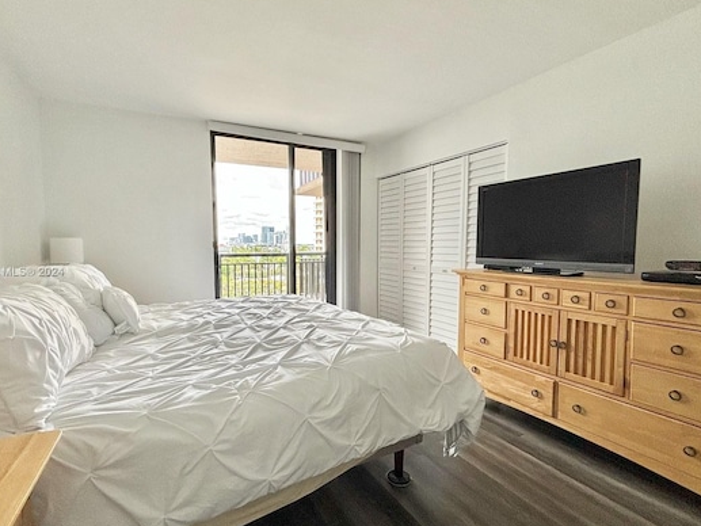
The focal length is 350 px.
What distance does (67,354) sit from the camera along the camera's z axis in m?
1.25

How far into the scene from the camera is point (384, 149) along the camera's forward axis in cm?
452

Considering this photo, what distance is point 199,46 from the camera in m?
2.21

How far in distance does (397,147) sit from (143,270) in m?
3.16

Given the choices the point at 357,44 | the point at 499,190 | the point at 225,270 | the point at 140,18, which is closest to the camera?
the point at 140,18

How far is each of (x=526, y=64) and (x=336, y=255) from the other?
2.78 m

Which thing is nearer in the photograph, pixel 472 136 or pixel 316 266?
pixel 472 136

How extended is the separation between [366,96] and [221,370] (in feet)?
8.60

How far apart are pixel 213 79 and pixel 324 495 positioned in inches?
113

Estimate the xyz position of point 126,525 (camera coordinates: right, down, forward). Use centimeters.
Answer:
(-63, 74, 92)

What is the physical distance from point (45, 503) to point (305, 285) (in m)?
3.92

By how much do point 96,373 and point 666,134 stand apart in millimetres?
3239

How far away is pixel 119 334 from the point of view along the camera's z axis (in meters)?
1.83

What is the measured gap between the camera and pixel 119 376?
1.30m

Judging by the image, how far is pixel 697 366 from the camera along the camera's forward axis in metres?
1.70

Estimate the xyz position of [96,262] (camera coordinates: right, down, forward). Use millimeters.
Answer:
(-2424, -3, 3151)

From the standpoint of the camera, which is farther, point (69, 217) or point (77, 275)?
point (69, 217)

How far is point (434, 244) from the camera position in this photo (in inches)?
152

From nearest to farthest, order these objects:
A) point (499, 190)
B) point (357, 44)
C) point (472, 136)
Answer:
point (357, 44) < point (499, 190) < point (472, 136)

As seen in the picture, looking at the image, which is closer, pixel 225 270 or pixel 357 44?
pixel 357 44

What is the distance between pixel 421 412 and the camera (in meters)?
1.54

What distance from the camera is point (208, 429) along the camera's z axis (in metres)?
1.06

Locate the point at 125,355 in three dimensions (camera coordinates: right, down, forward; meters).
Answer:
(-1.05, 0.43, 1.54)
